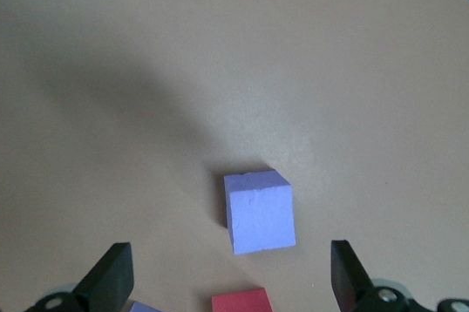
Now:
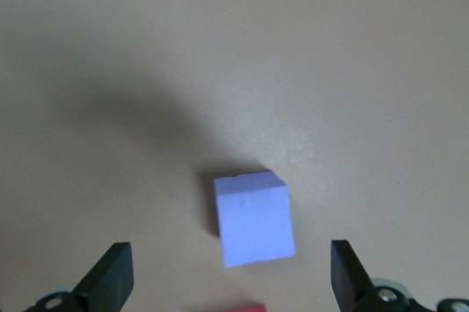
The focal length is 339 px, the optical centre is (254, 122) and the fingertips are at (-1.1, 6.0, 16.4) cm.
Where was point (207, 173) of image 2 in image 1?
[217, 171]
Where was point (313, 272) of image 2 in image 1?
[308, 260]
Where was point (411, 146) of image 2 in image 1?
[400, 151]
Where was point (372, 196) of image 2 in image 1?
[363, 194]
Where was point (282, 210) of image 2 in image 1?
[286, 206]
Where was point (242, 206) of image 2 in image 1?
[251, 202]
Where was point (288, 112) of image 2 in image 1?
[292, 118]
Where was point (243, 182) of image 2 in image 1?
[251, 180]
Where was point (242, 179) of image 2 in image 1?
[250, 177]
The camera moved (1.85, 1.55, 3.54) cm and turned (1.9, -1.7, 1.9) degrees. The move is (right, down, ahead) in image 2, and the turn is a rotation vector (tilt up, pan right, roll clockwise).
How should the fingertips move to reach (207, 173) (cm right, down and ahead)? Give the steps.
In image 1: (217, 171)
Lens distortion: small
Without the rotation = (217, 171) rotated by (-1.9, 1.7, -1.9) degrees = (229, 183)
Disparity in x = 229 − 207 = 22 px
Pixels from centre = 229 − 254 = -25 px
Depth = (focal length × move right − pixels from centre × move ahead) / disparity = (339 × 1.85 − (-25) × 3.54) / 22 = (627.15 − (-88.5)) / 22 = 715.65 / 22 = 32.5 cm
Right of the camera = (x − centre x) × depth / focal length = (207 − 254) × 32.5 / 339 = -4.5 cm
Down from the camera = (y − centre y) × depth / focal length = (173 − 122) × 32.5 / 339 = 4.9 cm
Offset = (right, down, depth) − fingertips = (-4.5, 4.9, 32.5) − (-1.1, 6.0, 16.4) = (-3.4, -1.1, 16.1) cm
Would closing now pinch that exact spot? no
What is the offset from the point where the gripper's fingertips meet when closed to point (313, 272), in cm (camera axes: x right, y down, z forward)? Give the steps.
In image 1: (308, 260)
Lens distortion: small
Without the rotation = (308, 260) rotated by (-1.9, 1.7, -1.9) degrees = (324, 272)
Disparity in x = 324 − 313 = 11 px
Pixels from centre = 324 − 254 = 70 px
Depth = (focal length × move right − pixels from centre × move ahead) / disparity = (339 × 1.85 − 70 × 3.54) / 11 = (627.15 − 247.8) / 11 = 379.35 / 11 = 34.5 cm
Right of the camera = (x − centre x) × depth / focal length = (313 − 254) × 34.5 / 339 = 6.0 cm
Down from the camera = (y − centre y) × depth / focal length = (272 − 122) × 34.5 / 339 = 15.3 cm
Offset = (right, down, depth) − fingertips = (6.0, 15.3, 34.5) − (-1.1, 6.0, 16.4) = (7.1, 9.3, 18.1) cm
Would closing now pinch that exact spot? no
